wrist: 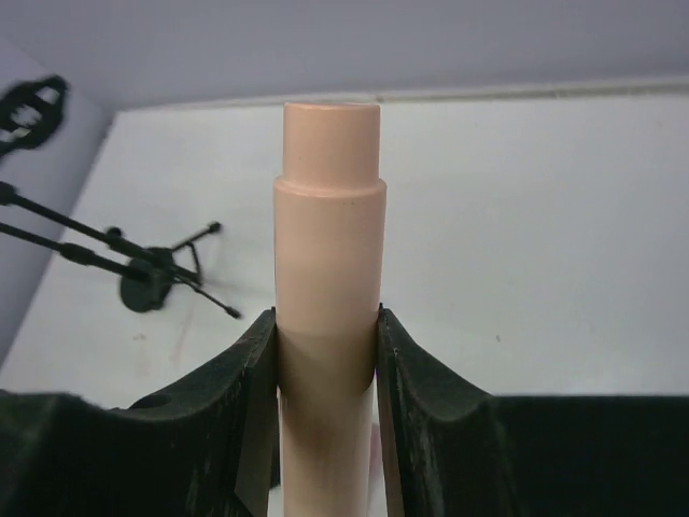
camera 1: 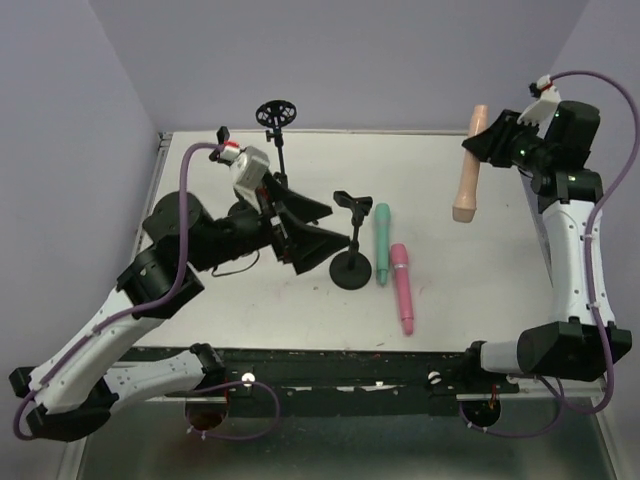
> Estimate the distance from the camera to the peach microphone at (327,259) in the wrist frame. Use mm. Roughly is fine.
I'd say 111 mm.
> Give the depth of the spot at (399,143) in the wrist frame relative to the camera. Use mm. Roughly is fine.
The depth is 586 mm.
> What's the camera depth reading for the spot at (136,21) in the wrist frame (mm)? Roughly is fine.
About 625 mm from the camera.
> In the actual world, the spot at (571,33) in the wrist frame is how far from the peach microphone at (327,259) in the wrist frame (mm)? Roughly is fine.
Best guess: 500 mm.
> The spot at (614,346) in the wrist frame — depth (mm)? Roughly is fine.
410 mm or so.
